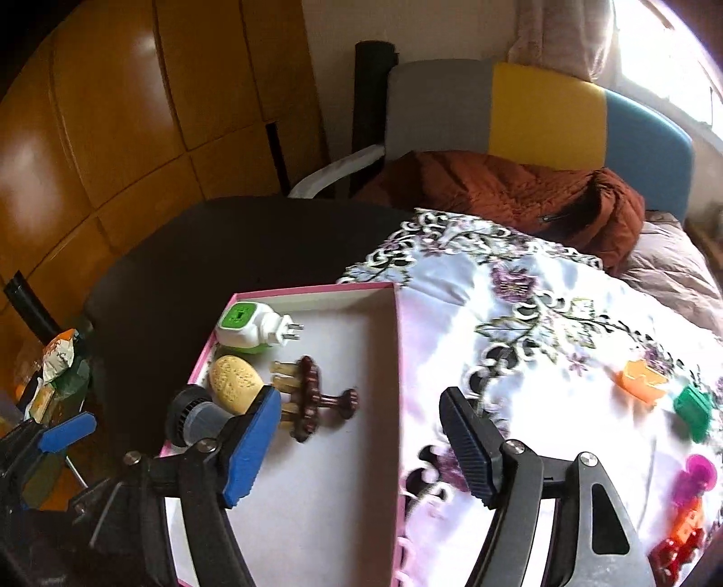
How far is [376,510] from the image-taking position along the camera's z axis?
156 mm

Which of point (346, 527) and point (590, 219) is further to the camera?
point (590, 219)

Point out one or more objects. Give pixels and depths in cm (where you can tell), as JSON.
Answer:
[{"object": "pink box", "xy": [393, 361]}, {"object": "flowered cloth", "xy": [542, 339], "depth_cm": 23.5}]

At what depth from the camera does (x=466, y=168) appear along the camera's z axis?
0.61 m

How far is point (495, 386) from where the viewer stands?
0.697 feet

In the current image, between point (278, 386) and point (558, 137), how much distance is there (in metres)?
0.92

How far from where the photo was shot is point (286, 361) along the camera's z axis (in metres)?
0.26

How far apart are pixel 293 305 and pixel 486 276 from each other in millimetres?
229

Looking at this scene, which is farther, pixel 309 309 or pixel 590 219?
pixel 590 219

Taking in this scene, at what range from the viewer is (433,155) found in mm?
674

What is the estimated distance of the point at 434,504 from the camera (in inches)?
6.15

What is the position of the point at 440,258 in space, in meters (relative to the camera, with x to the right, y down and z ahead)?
(0.103, -0.073, 0.340)

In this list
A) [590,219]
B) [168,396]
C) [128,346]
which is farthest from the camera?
[590,219]

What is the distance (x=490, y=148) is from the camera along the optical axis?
67.3cm

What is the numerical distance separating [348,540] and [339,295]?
0.23 m

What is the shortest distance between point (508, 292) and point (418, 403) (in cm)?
17.6

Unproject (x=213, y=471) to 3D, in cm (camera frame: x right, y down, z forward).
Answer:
(-4.1, 4.4, 6.1)

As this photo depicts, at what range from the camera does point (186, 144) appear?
0.68 metres
